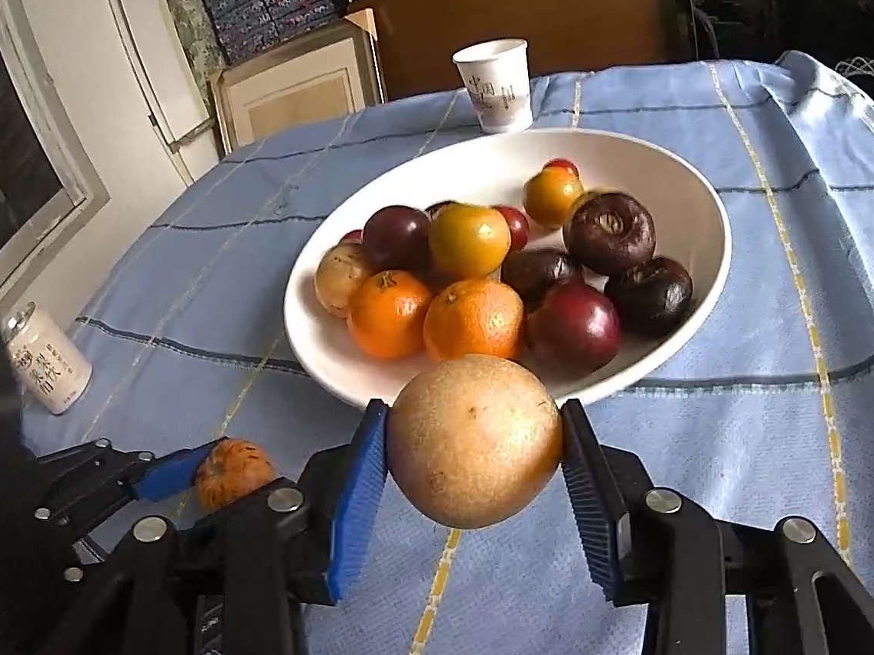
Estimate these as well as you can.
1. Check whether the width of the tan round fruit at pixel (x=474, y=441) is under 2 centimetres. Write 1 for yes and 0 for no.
0
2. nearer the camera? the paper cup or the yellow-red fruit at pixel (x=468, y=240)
the yellow-red fruit
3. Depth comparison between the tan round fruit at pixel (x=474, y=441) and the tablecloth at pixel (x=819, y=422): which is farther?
the tablecloth
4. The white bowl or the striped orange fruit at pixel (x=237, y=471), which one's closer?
the striped orange fruit
